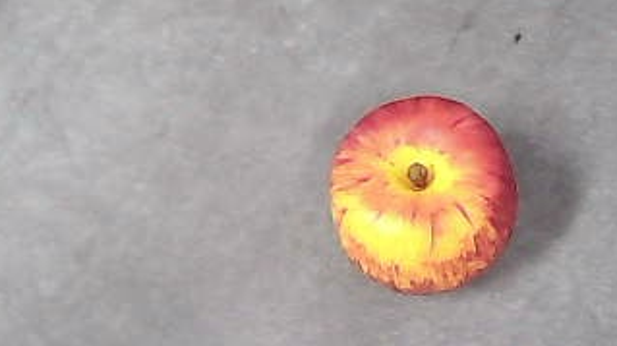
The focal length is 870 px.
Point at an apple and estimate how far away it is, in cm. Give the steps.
Pixel: (424, 194)
Edge pixels: (404, 100), (442, 291)
Size in the image = √((442 - 404)² + (291 - 100)²) = 195 px
Actual size ≈ 7.2 cm
Distance = focal length × actual size / size in the image = 870 × 7.2 / 195 = 32.1 cm
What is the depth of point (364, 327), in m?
0.361
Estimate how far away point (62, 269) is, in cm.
42.9
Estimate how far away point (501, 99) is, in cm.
38.3
